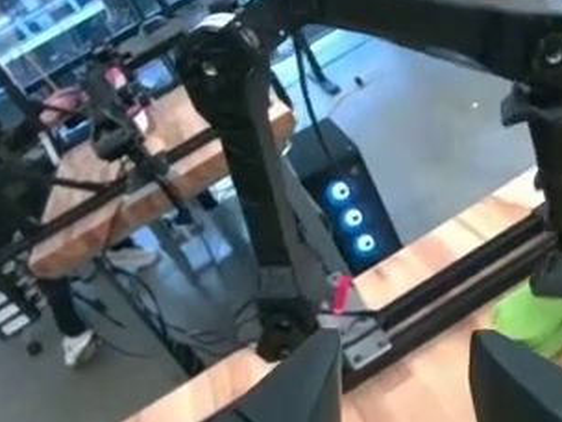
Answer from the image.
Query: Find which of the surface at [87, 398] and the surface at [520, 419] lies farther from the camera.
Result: The surface at [87, 398].
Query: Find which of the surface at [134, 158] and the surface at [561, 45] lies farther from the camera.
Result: The surface at [134, 158].
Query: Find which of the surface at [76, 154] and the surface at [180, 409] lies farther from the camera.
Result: The surface at [76, 154].
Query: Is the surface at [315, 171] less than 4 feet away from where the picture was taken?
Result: No.
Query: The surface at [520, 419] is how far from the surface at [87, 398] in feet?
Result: Approximately 8.6 feet.
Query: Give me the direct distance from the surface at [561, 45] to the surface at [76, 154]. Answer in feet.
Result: Approximately 6.5 feet.
